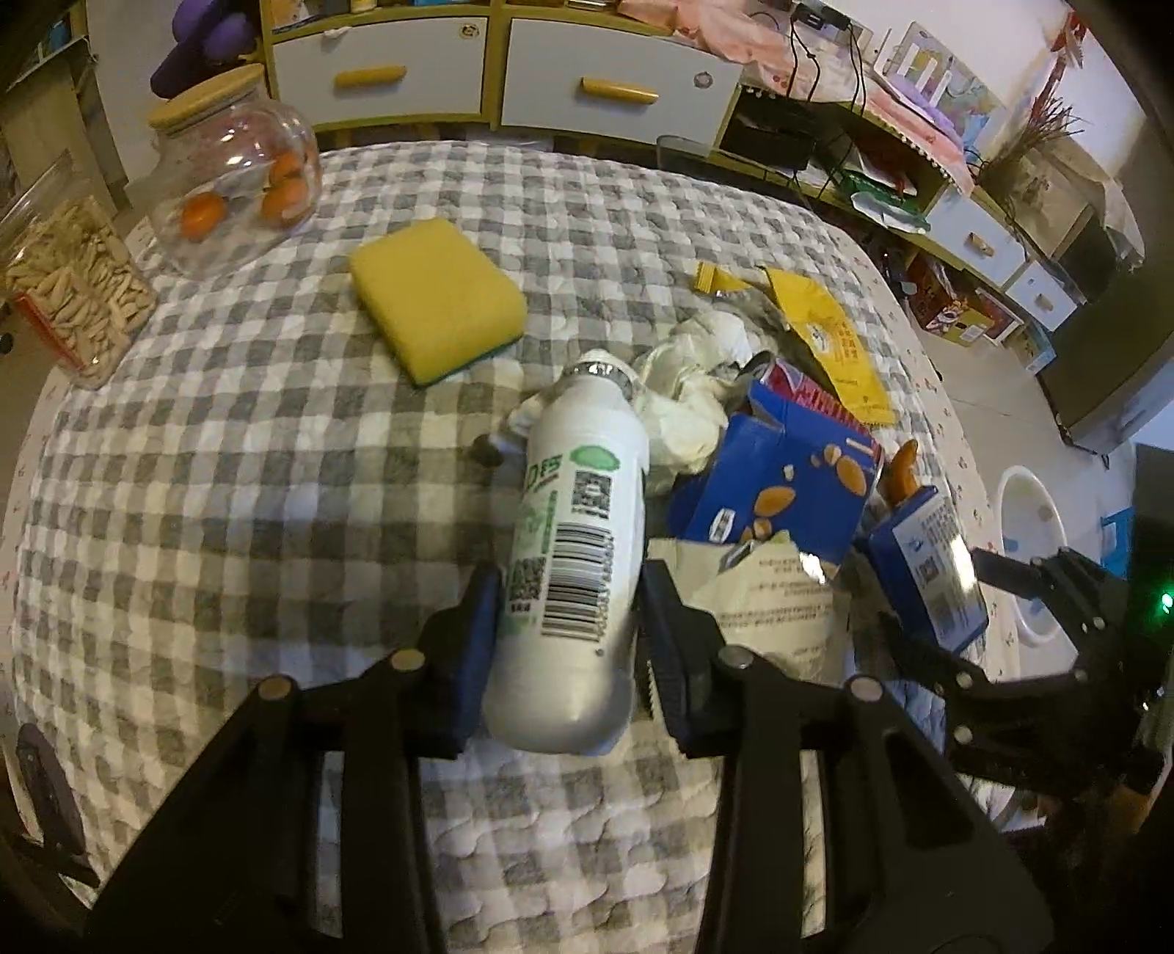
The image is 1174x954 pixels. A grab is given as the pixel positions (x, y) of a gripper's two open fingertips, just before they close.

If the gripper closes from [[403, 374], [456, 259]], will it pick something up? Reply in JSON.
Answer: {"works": false, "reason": "too_narrow"}

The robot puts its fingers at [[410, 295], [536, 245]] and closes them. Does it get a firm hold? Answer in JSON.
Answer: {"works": false, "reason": "finger_hits_object"}

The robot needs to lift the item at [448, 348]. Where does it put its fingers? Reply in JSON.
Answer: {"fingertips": [[384, 386], [534, 317]]}

